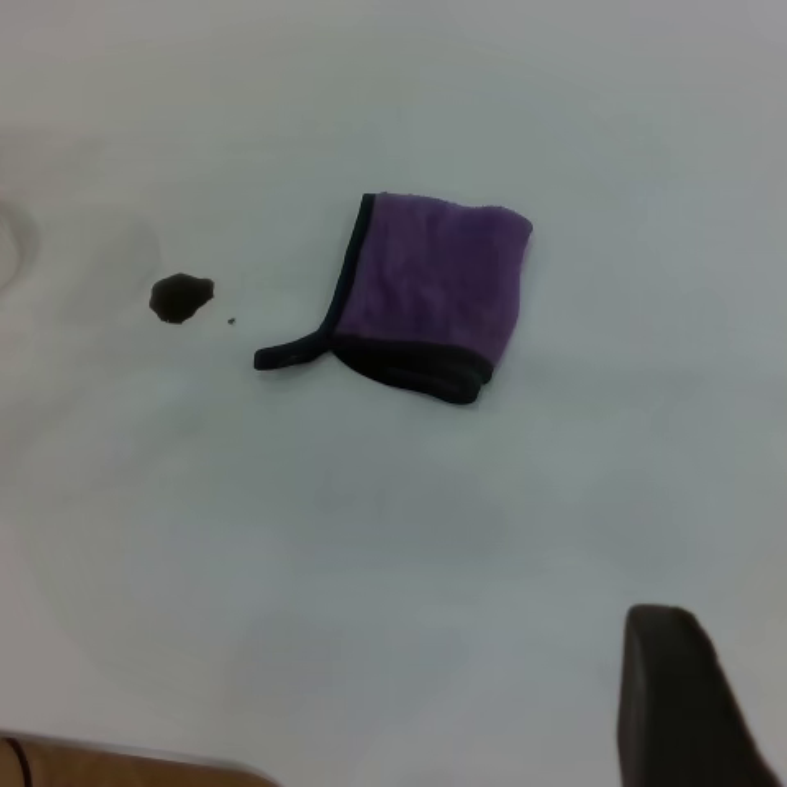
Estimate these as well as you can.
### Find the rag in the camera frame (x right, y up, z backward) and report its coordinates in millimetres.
(11, 63, -579)

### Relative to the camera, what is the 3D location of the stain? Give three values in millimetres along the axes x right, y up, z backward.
(-140, 64, -612)

